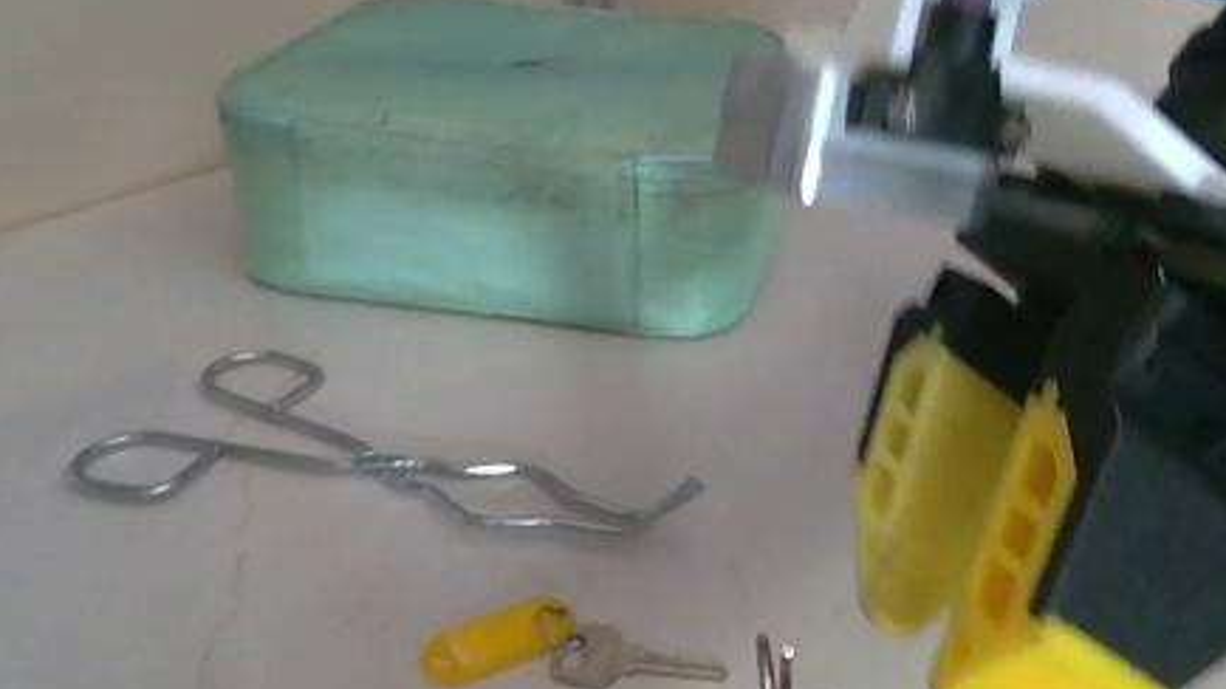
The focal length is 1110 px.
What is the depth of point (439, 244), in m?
0.502
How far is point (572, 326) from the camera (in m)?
0.520
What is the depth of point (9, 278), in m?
0.522
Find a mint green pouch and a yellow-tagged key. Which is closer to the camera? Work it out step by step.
Mint green pouch: pixel (478, 156), depth ≈ 48.3 cm
Yellow-tagged key: pixel (521, 631), depth ≈ 34.7 cm
Comparison: 34.7 < 48.3
Closer: yellow-tagged key
